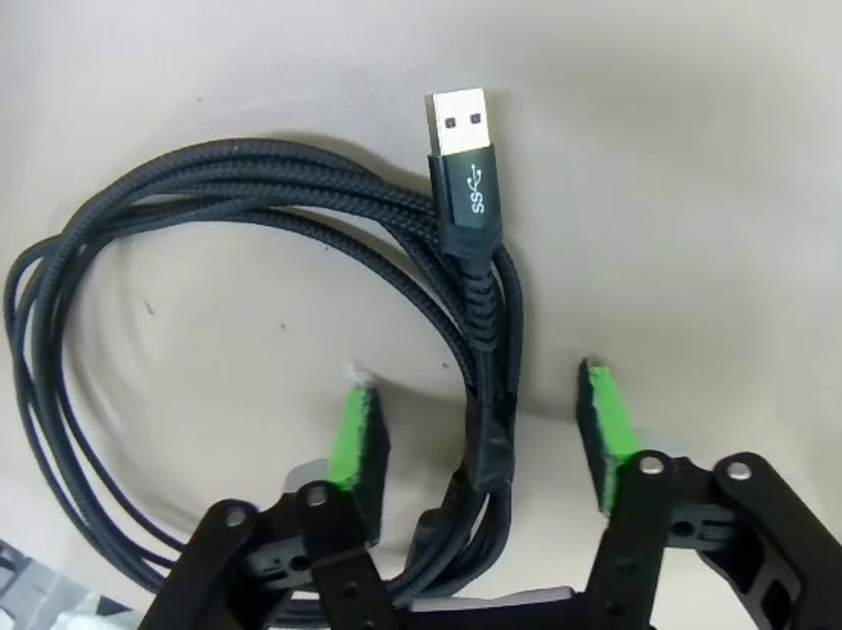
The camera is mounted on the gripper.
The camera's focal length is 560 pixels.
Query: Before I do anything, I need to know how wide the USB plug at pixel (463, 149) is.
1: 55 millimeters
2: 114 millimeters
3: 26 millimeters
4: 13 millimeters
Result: 4
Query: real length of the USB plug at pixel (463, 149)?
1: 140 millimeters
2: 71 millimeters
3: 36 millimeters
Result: 3
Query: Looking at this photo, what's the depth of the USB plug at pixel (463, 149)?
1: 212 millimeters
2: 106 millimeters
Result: 2
